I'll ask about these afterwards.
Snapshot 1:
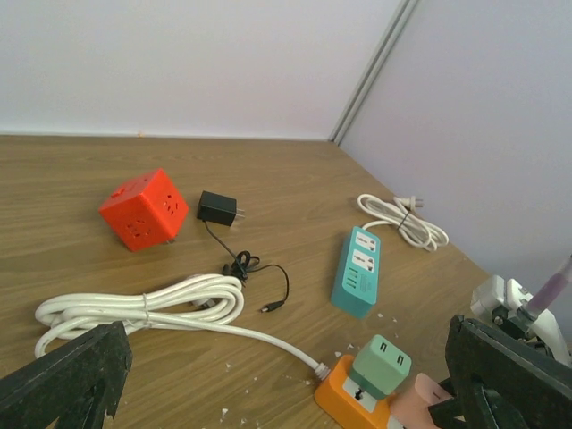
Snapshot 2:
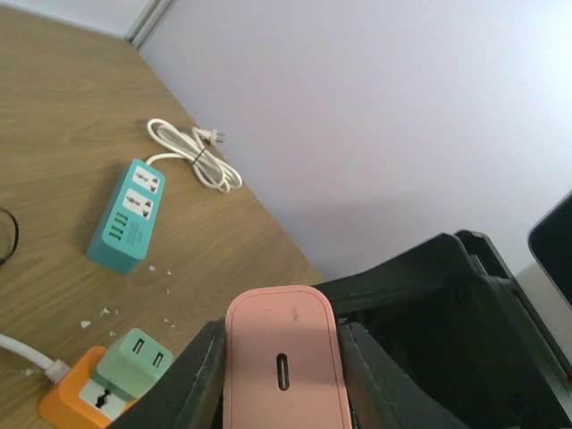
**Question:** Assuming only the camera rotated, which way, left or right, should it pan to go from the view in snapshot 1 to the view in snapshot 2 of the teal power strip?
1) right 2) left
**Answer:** 1

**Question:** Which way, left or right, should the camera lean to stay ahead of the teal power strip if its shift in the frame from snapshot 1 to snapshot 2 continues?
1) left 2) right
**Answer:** 1

